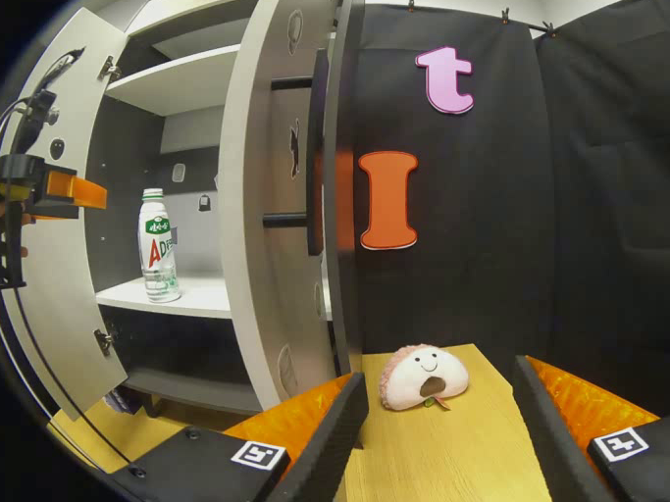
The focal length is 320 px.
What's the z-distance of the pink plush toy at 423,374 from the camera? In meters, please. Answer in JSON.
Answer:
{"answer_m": 0.621}
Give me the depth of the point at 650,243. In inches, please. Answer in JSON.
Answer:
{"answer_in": 20.4}
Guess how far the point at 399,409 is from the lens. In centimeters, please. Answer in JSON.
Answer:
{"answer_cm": 63.4}
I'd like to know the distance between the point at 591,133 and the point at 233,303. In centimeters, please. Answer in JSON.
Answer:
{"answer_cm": 107.7}
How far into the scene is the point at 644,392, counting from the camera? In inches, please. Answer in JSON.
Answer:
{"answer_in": 19.1}
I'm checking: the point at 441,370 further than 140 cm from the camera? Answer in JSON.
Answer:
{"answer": false}
